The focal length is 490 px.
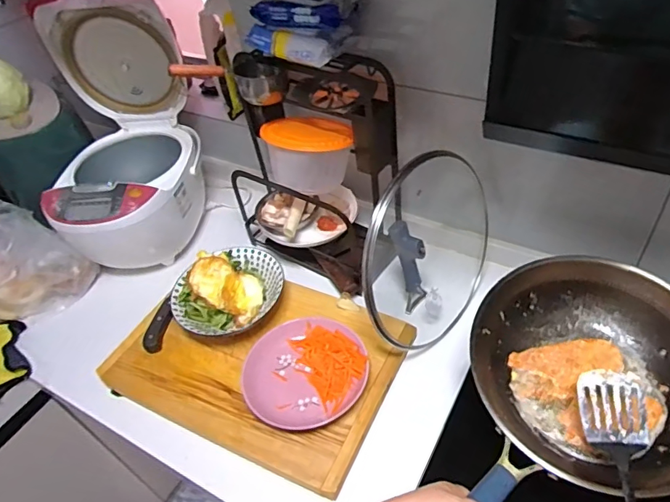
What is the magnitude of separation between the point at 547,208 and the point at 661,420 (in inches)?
22.12

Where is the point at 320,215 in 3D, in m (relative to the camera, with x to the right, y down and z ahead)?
(-0.029, -0.073, 1.020)

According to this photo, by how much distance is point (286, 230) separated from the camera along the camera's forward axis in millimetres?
933

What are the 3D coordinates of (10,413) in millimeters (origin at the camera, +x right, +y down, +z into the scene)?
(-604, 305, 966)

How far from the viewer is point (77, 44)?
3.433ft

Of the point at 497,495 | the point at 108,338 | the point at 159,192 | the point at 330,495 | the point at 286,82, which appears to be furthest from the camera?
the point at 108,338

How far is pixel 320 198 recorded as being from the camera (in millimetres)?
1021

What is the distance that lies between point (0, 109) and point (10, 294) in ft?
1.305

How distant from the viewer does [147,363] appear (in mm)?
918

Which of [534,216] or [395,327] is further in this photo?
[534,216]

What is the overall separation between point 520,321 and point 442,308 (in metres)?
0.194

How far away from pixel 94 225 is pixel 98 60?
0.378 metres

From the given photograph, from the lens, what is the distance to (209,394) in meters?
0.846

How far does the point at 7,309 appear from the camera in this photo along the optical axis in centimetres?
107.6

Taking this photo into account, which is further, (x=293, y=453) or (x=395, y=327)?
(x=395, y=327)

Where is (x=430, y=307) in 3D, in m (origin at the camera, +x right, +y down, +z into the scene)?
(0.175, 0.104, 0.889)

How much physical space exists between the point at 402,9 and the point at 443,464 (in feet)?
2.414

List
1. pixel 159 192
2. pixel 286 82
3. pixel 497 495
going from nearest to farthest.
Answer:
pixel 497 495
pixel 286 82
pixel 159 192

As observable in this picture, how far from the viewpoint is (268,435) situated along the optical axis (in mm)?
765

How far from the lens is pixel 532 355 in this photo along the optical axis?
2.401 ft

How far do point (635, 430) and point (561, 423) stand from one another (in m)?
0.096

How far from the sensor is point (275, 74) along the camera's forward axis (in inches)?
32.93

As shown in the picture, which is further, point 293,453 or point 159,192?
point 159,192
